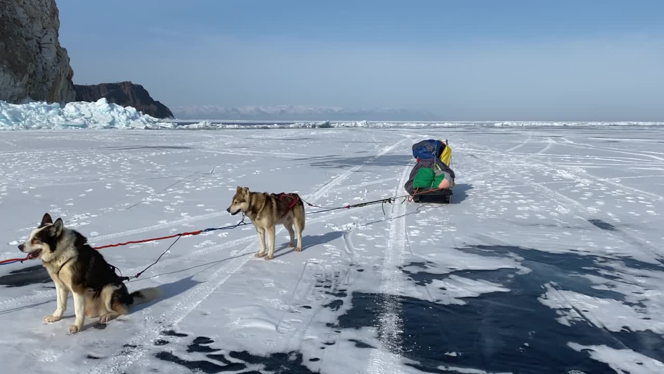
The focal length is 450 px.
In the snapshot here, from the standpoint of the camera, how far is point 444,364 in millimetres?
3277

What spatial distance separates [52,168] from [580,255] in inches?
530

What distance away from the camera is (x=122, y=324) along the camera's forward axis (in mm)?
3803

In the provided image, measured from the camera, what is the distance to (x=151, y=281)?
4.90m

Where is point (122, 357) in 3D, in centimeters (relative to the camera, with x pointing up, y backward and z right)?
(-125, -330, -155)

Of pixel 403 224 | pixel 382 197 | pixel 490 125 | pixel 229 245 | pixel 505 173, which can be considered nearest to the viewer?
pixel 229 245

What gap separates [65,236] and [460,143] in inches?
1018

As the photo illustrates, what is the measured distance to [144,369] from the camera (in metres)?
3.15

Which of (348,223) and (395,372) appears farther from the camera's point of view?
(348,223)

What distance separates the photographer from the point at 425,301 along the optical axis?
14.6ft

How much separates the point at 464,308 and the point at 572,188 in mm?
8491

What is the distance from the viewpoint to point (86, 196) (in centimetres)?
930

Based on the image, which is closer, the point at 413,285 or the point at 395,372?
the point at 395,372

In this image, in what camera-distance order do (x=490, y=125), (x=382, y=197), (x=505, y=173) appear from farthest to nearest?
(x=490, y=125) > (x=505, y=173) > (x=382, y=197)

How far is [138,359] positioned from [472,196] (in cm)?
855

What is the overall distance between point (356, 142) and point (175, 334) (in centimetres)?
2460

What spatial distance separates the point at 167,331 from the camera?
12.2 ft

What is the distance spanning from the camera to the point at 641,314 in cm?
416

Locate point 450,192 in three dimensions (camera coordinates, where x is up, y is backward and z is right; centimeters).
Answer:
(-11, -927, 246)

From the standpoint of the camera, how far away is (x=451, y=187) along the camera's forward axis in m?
9.42

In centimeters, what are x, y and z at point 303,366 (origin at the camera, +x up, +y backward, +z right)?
(-130, -322, -21)

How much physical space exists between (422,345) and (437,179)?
6.12 metres

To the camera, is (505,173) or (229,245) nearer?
(229,245)
